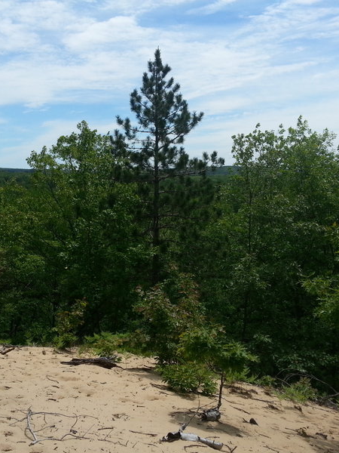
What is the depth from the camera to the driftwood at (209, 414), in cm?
544.5
